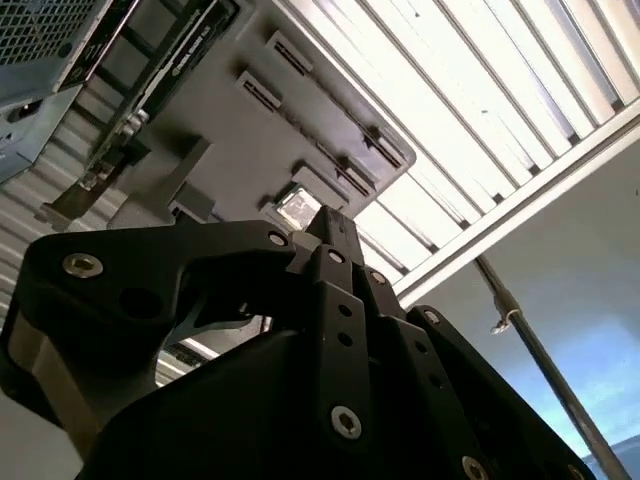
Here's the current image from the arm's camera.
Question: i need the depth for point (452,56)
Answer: 31.2 centimeters

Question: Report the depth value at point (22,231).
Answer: 39.0 centimeters

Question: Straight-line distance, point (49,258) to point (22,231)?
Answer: 40.7 centimeters

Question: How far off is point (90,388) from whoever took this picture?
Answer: 6.3 centimeters

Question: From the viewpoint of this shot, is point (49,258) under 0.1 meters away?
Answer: yep

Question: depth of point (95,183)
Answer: 28.4 centimeters

